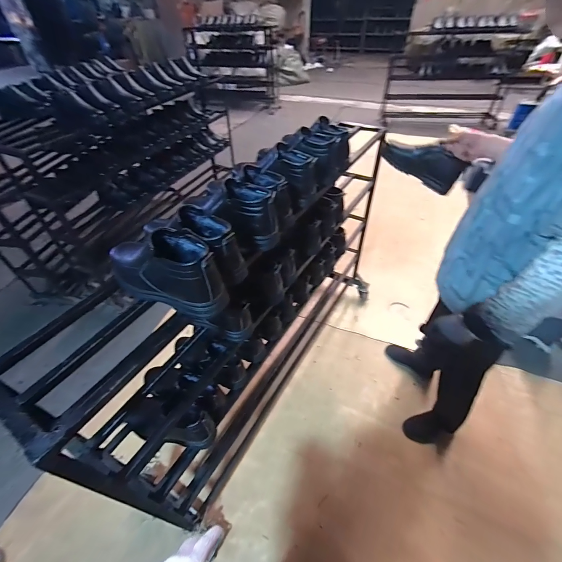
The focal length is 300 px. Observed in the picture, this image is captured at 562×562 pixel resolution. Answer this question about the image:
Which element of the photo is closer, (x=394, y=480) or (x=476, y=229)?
(x=476, y=229)

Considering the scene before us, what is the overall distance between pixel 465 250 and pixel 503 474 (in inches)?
35.19

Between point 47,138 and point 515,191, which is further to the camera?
point 47,138

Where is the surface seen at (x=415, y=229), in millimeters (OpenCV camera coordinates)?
(978, -381, 2191)

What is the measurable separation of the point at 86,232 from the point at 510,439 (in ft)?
7.705

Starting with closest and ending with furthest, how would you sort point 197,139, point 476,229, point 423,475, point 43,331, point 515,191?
point 43,331 < point 515,191 < point 476,229 < point 423,475 < point 197,139

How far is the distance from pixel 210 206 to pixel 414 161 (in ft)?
2.470

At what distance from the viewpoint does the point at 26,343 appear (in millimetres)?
529

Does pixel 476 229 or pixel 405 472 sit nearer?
pixel 476 229

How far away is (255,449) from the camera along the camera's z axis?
1308mm

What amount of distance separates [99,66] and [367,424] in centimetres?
251.6

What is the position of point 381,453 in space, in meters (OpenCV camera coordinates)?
(0.435, 0.747, 1.298)

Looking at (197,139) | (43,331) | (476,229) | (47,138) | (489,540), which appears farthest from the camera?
(197,139)

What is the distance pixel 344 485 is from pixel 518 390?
97.3cm

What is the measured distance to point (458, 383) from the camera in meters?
1.196

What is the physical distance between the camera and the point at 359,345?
1673 millimetres

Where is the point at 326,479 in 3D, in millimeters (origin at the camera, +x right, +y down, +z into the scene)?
(188, 835, 1252)

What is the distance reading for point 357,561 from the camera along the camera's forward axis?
108.9cm

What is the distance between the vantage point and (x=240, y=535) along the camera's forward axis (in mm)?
1112

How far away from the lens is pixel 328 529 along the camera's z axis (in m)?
1.151

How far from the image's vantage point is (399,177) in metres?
2.133

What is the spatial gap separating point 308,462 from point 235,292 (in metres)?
0.999

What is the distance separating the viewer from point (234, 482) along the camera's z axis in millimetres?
1223
